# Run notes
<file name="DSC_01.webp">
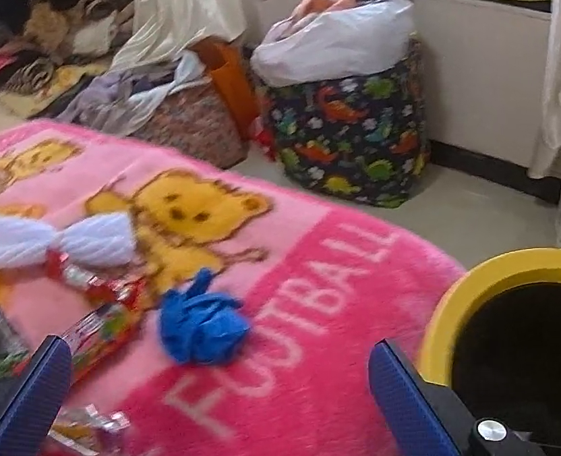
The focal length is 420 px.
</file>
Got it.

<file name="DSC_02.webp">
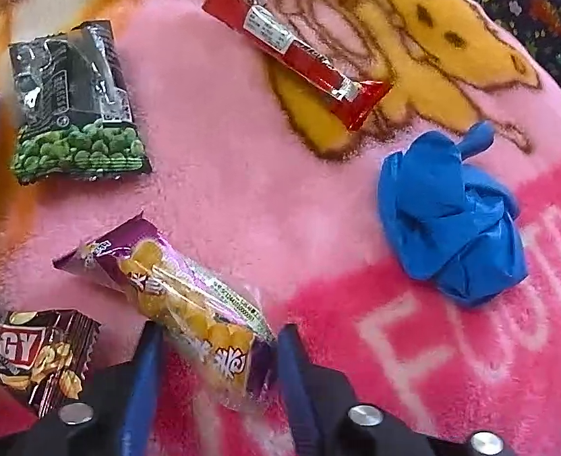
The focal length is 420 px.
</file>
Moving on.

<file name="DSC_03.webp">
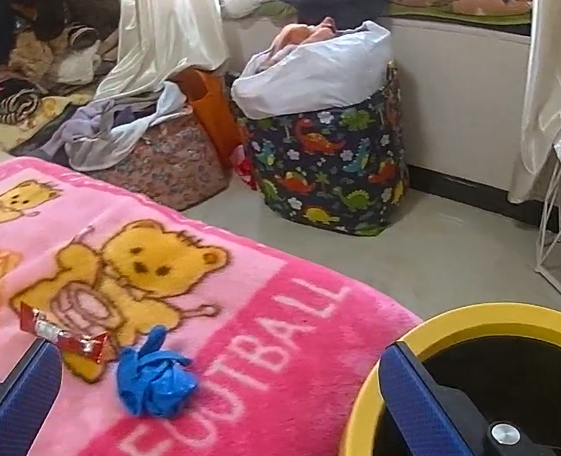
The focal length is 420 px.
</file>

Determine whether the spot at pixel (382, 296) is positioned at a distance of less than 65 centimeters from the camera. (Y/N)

Y

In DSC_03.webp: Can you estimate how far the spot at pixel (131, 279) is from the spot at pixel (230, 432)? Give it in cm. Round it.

21 centimeters

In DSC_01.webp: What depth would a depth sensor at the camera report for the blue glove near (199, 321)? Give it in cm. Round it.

26 centimeters

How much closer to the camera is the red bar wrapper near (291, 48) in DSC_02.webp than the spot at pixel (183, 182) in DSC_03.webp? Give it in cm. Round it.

132 centimeters

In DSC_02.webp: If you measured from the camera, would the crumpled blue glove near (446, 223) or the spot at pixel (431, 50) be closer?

The crumpled blue glove near (446, 223)

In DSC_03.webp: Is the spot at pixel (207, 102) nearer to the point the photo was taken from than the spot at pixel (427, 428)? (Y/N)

N

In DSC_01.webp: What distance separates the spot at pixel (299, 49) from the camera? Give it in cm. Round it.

106 centimeters

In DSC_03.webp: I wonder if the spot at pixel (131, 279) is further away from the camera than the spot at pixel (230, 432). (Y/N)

Y

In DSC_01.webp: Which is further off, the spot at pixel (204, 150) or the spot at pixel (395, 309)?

The spot at pixel (204, 150)

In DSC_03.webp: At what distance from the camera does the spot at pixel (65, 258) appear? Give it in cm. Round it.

42 centimeters

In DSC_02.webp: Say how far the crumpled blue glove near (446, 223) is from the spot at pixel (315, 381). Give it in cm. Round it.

8 centimeters

